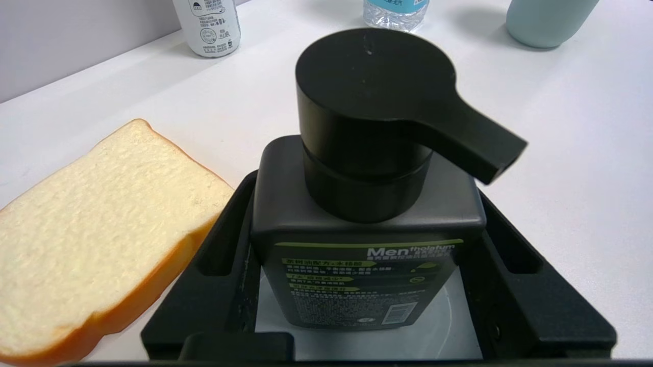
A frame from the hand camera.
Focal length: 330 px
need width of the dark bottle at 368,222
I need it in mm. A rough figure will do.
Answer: 67 mm
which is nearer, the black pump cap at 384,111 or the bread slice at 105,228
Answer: The black pump cap
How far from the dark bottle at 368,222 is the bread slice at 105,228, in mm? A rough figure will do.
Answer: 162 mm
